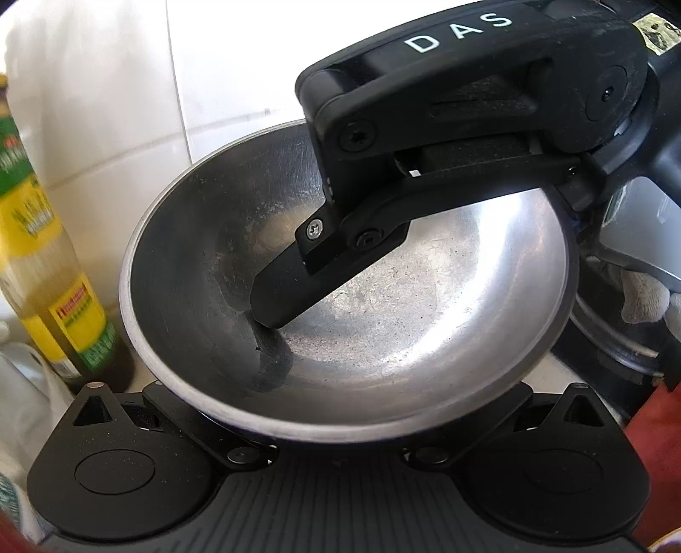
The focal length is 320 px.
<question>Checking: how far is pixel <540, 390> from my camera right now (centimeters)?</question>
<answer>Depth: 17.7 cm.</answer>
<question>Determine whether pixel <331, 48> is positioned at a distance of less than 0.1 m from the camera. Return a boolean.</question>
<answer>false</answer>
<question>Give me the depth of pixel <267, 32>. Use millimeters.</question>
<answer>Pixel <267, 32> sits about 181 mm away.</answer>
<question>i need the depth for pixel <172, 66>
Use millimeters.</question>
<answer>About 167 mm.</answer>
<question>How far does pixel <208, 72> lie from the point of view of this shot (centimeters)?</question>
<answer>About 18.1 cm from the camera.</answer>
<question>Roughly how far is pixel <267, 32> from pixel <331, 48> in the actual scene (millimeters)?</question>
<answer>The distance is about 55 mm.</answer>
